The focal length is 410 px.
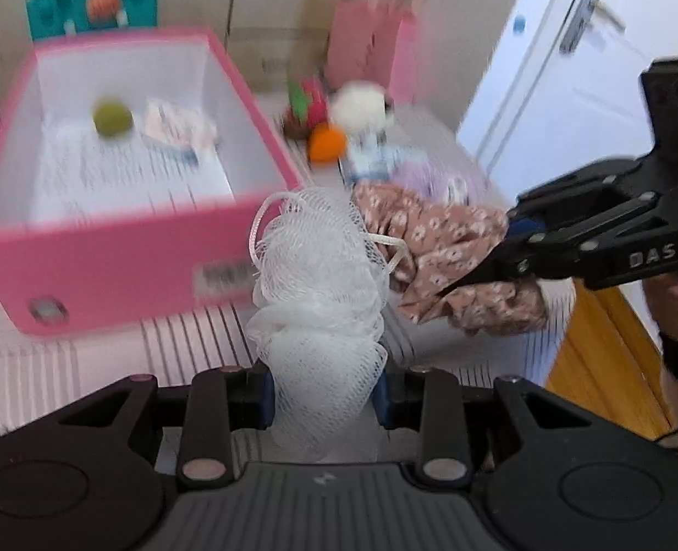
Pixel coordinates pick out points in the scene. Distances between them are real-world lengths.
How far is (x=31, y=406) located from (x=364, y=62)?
1.001 metres

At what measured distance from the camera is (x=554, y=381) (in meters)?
1.179

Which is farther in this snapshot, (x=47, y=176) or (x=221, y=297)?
(x=47, y=176)

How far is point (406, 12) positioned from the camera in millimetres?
830

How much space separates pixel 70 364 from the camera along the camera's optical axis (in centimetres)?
23.6

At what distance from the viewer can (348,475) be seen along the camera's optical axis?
5.9cm

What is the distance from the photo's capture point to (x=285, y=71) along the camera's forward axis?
1225mm

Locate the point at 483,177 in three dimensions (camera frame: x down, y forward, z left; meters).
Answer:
(-0.137, 0.544, -0.205)

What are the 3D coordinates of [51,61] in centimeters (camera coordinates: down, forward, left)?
(-22.3, 30.9, 30.2)

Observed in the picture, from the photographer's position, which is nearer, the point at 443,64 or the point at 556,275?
the point at 556,275

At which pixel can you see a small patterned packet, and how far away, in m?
[176,127], 0.380 m

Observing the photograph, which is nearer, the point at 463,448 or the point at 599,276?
the point at 463,448

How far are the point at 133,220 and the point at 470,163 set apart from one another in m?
0.488

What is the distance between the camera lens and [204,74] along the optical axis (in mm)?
412

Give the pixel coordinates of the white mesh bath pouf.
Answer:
[317, 295]

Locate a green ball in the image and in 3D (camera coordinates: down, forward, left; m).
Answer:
[113, 117], at (-0.169, 0.373, 0.244)

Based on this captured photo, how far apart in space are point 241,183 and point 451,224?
0.752 feet

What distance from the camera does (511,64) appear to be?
2.300ft

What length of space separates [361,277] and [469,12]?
83.0cm

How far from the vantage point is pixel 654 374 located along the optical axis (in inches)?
49.15
